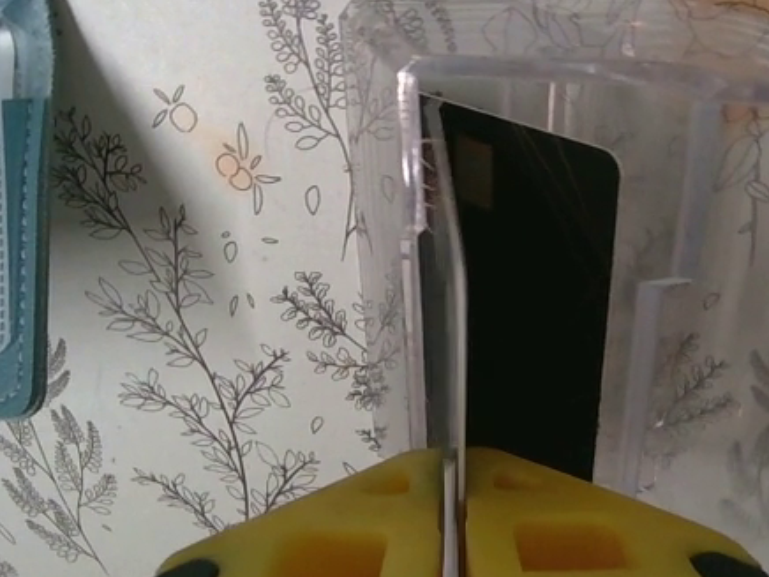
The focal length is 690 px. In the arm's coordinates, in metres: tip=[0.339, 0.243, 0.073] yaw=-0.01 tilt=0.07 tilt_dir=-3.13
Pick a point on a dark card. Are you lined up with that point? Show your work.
Dark card: pixel (537, 288)
Where the gripper would land: (454, 430)
Offset right in the picture ~ 0.012 m
Offset up in the picture ~ 0.021 m
Picture right, in the arm's axes = (cos(yaw), sin(yaw)) = (cos(-0.01), sin(-0.01)) = (1.000, -0.010)
Picture up, in the arm's axes = (-sin(yaw), cos(yaw)) = (0.010, 1.000)
Move = offset right * picture right + offset up * picture up = 0.012 * (1.000, -0.010) + 0.021 * (0.010, 1.000) = (0.012, 0.021) m
Goal = tip + move = (0.339, 0.243) + (0.012, 0.021) = (0.351, 0.264) m
Distance to move = sqrt(0.012**2 + 0.021**2) = 0.024 m
Lined up (within 0.02 m)? 0.024 >= 0.02, so no
